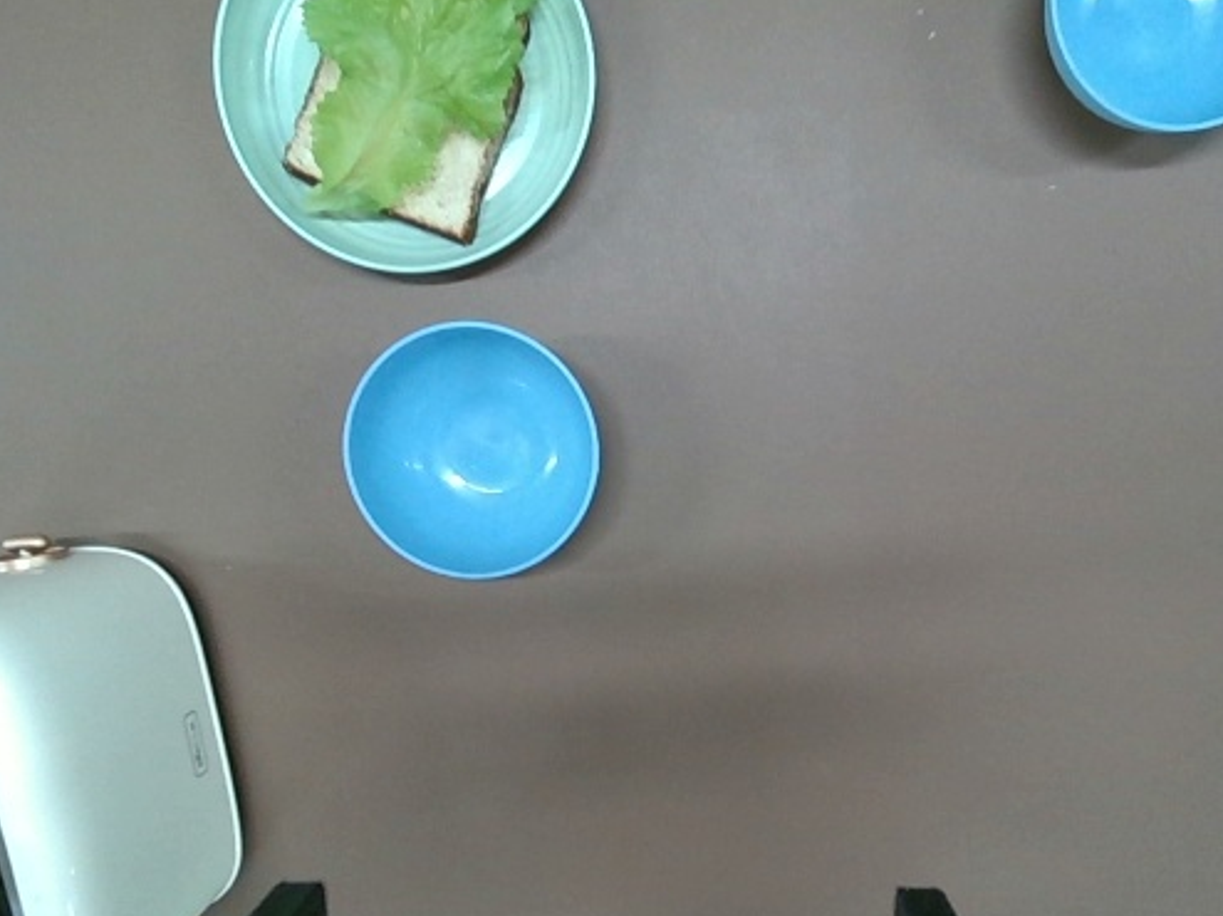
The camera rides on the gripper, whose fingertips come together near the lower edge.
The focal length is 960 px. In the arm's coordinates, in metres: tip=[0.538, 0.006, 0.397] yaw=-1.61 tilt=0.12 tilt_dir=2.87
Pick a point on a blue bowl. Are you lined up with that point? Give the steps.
Blue bowl: at (474, 454)
Going straight down, the gripper lands at: (677, 511)
Gap right in the image: about -0.115 m
Gap up in the image: about 0.036 m
Image right, in the arm's axes = (cos(yaw), sin(yaw)) = (cos(-1.61), sin(-1.61)) = (-0.039, -0.999)
Image up, in the arm's axes = (-sin(yaw), cos(yaw)) = (0.999, -0.039)
Move = gap right * image right + gap up * image up = -0.115 * (-0.039, -0.999) + 0.036 * (0.999, -0.039) = (0.040, 0.113) m
New position = tip + move = (0.538, 0.006) + (0.040, 0.113) = (0.578, 0.119) m
Distance to move = sqrt(0.040^2 + 0.113^2) = 0.120 m
Lined up (within 0.02 m)? 0.120 >= 0.02, so no
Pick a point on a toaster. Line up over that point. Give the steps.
Toaster: at (50, 731)
Going straight down, the gripper lands at: (677, 511)
Gap right in the image: about -0.282 m
Gap up in the image: about -0.071 m
Image right, in the arm's axes = (cos(yaw), sin(yaw)) = (cos(-1.61), sin(-1.61)) = (-0.039, -0.999)
Image up, in the arm's axes = (-sin(yaw), cos(yaw)) = (0.999, -0.039)
Move = gap right * image right + gap up * image up = -0.282 * (-0.039, -0.999) + (-0.071) * (0.999, -0.039) = (-0.060, 0.284) m
New position = tip + move = (0.538, 0.006) + (-0.060, 0.284) = (0.478, 0.290) m
Distance to move = sqrt((-0.060)^2 + 0.284^2) = 0.290 m
Lined up to begin with (within 0.02 m)? 0.290 >= 0.02, so no
